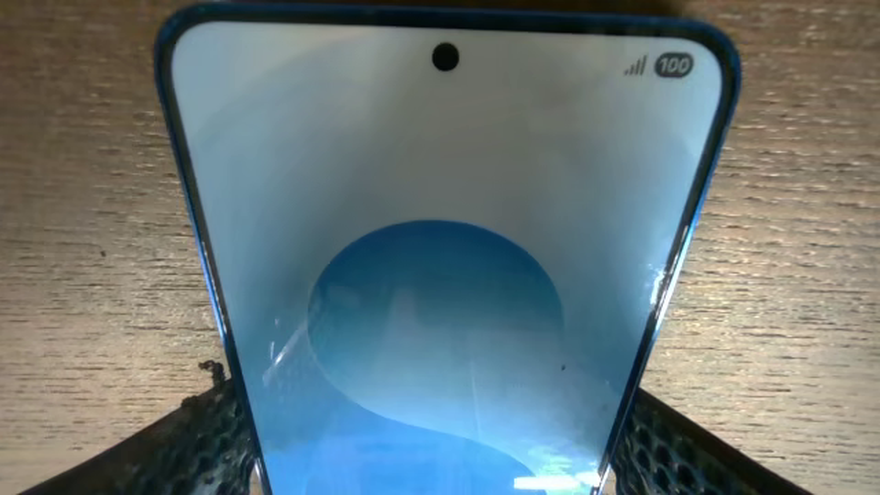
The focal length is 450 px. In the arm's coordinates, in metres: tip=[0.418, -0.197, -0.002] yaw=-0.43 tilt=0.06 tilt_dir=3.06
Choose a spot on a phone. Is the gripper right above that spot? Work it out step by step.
Phone: at (447, 160)
Spot straight below the gripper: (436, 406)
Error right in the picture ≈ 0.001 m
Error up in the picture ≈ 0.055 m
Picture right, in the arm's axes = (cos(yaw), sin(yaw)) = (cos(-0.43), sin(-0.43)) = (0.909, -0.417)
Picture up, in the arm's axes = (-sin(yaw), cos(yaw)) = (0.417, 0.909)
Move = error right × picture right + error up × picture up = 0.001 × (0.909, -0.417) + 0.055 × (0.417, 0.909) = (0.024, 0.050) m
Goal = tip + move = (0.418, -0.197) + (0.024, 0.050) = (0.442, -0.147) m
Length of the move = √(0.024² + 0.050²) = 0.055 m
Lined up (within 0.02 m)? 0.055 ≥ 0.02, so no
